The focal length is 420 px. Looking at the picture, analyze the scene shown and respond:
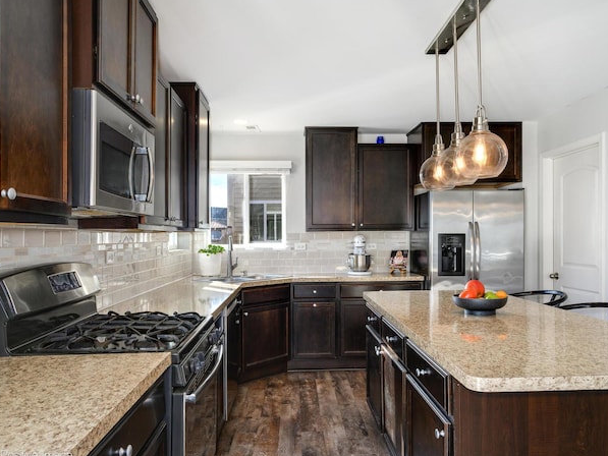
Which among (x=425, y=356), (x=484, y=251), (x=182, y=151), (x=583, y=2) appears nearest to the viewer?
(x=425, y=356)

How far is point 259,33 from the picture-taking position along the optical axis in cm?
234

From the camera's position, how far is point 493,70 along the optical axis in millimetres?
2913

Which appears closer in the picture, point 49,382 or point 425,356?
point 49,382

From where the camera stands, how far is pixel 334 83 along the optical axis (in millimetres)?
3124

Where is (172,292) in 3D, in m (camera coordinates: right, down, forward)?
(-0.92, 0.45, 2.96)

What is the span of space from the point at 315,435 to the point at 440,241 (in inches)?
85.2

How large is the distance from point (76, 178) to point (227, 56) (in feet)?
5.36

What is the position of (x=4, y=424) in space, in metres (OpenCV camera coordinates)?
(-0.61, 0.40, 0.86)

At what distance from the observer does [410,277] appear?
13.7 ft

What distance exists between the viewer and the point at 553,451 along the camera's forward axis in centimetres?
128

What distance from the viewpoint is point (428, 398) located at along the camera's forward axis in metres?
1.62

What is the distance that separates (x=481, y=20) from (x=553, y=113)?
227cm

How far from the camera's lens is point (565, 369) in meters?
1.26

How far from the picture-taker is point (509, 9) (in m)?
2.12

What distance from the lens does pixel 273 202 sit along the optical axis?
4.64 metres

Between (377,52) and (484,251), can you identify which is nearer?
(377,52)

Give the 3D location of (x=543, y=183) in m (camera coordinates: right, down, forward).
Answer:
(2.39, -0.44, 4.23)

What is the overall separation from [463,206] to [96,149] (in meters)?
3.45

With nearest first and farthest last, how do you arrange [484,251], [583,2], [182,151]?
1. [583,2]
2. [182,151]
3. [484,251]

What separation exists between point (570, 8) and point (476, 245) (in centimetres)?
227

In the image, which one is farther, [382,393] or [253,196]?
[253,196]

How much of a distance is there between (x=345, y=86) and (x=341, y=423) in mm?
2412
